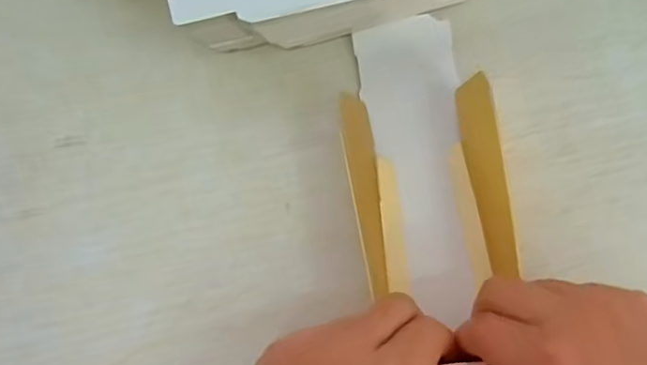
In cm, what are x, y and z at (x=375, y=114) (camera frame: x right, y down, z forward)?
(2.7, -3.5, 30.0)

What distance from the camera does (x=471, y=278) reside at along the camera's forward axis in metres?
0.27

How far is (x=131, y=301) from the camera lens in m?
0.29

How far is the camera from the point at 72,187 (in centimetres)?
30.8

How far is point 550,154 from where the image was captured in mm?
281

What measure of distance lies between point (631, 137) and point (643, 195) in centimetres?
3.1

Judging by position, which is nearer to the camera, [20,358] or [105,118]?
[20,358]

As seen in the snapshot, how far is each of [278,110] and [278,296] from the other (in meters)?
0.10

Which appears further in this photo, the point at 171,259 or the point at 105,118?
the point at 105,118

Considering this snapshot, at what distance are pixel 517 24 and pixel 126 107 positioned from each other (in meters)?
0.21

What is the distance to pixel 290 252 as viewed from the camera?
284mm

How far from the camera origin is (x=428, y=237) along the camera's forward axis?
279 mm

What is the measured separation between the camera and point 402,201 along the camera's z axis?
0.28 meters

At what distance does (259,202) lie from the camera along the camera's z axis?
29.2cm

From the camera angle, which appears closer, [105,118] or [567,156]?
[567,156]

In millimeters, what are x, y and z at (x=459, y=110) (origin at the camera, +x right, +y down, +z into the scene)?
(69, -36, 288)

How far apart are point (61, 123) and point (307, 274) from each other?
0.15m

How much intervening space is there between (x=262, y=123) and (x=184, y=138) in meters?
0.04

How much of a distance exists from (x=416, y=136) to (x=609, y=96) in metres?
0.10

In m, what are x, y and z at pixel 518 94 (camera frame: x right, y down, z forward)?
(0.100, -0.046, 0.293)

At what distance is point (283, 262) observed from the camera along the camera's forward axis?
28.3 cm
